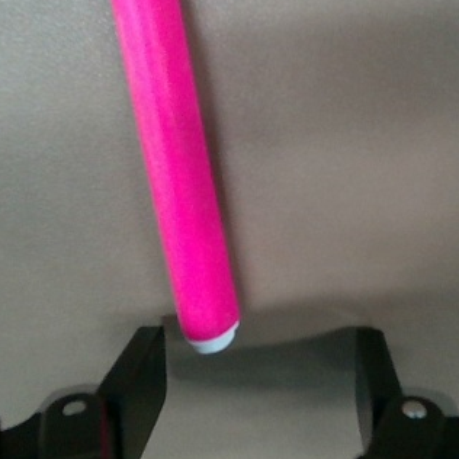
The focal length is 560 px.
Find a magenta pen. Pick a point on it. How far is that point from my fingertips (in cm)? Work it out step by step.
Where the fingertips would meet: at (264, 359), depth ≈ 16.4 cm
Magenta pen: at (170, 154), depth ≈ 13.2 cm
Forward = object depth − fingertip depth = 13.2 − 16.4 = -3.2 cm
Right of the fingertips ≈ -2.0 cm
Down from the fingertips ≈ -6.0 cm
Distance = √(forward² + right² + down²) = √((-3.2)² + (-2.0)² + (-6.0)²) = 7.1 cm
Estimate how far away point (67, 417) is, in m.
0.112
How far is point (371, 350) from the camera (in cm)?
14.1
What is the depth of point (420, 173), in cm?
14.1
